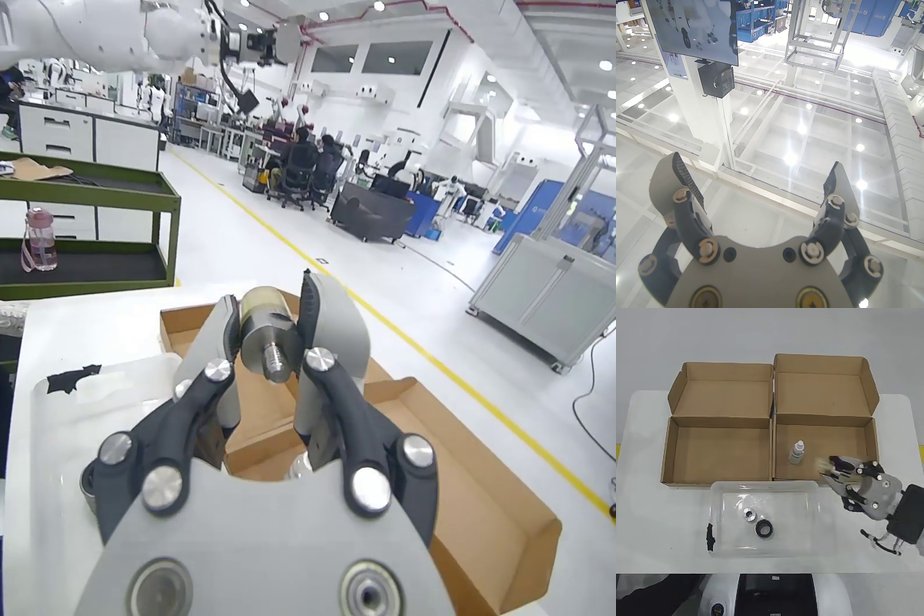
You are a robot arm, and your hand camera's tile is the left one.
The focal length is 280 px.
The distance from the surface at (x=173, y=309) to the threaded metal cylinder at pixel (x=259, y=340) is 52.1 cm.
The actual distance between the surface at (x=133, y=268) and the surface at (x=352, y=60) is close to 719.5 cm.
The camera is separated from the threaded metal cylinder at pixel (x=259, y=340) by 11.1 cm.
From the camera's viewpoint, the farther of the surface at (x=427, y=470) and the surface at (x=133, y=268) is the surface at (x=133, y=268).
